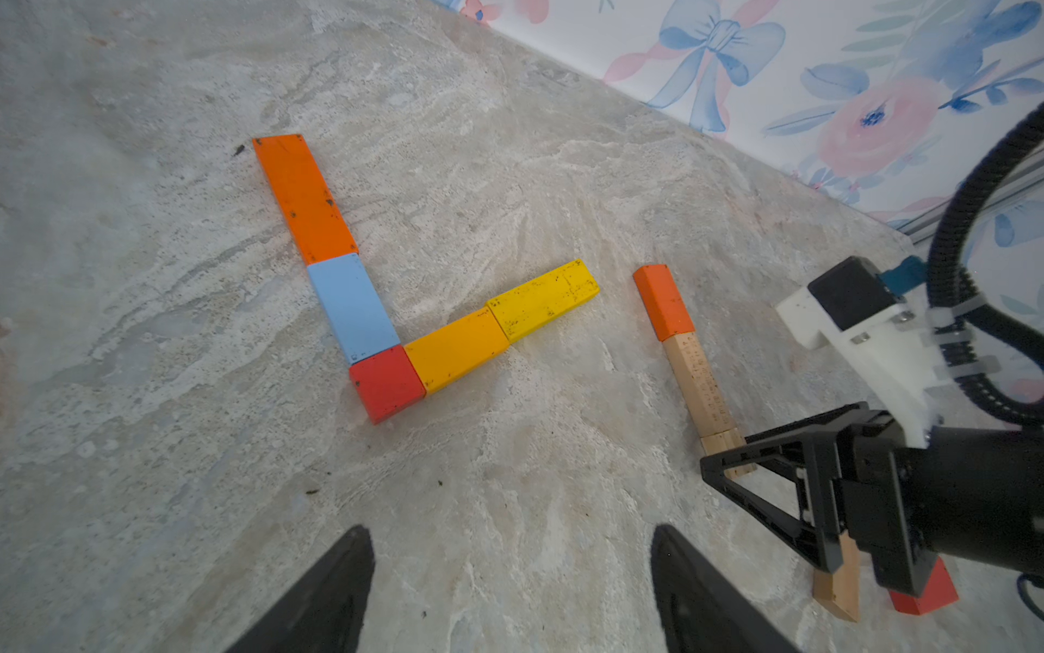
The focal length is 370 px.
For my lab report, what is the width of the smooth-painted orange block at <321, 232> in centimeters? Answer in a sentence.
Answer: Edge to edge, the smooth-painted orange block at <321, 232> spans 2.9cm.
